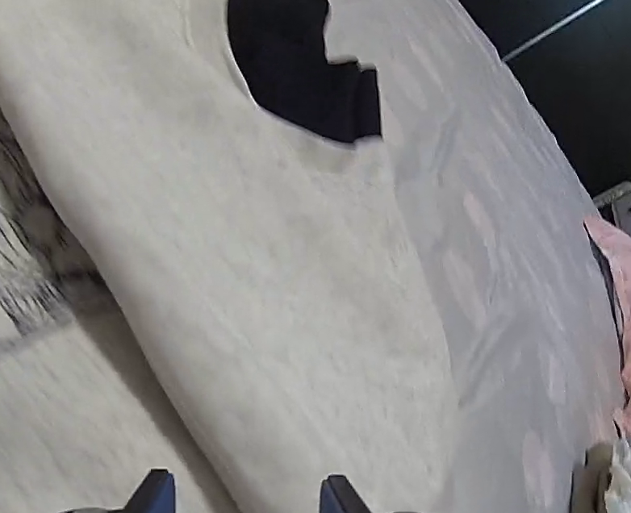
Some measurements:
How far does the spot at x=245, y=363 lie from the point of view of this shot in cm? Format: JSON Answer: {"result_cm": 22.6}
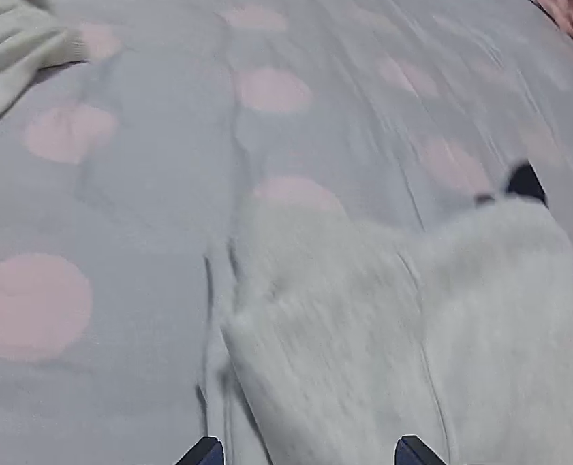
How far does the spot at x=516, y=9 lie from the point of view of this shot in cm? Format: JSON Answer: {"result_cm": 97.2}
